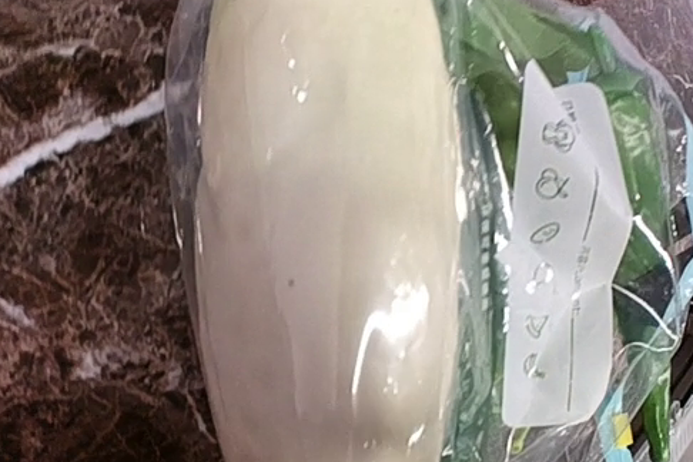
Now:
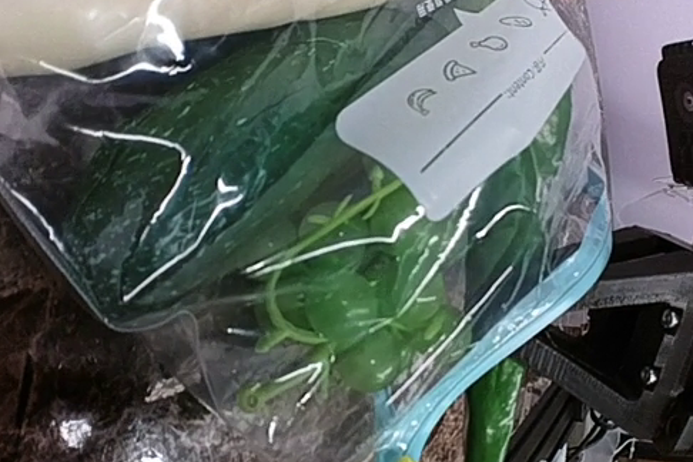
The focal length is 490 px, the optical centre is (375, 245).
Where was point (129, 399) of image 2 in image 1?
hidden
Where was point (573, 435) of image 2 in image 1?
out of view
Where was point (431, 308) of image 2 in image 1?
moved
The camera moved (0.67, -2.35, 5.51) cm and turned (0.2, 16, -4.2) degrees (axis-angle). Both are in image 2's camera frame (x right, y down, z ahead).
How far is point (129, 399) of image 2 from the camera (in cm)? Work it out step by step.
In image 1: hidden, so can't triangulate
Depth by eye ~ 10.6 cm
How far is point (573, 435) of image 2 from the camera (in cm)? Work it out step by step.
In image 1: out of view, so can't triangulate
Depth by eye ~ 44.0 cm
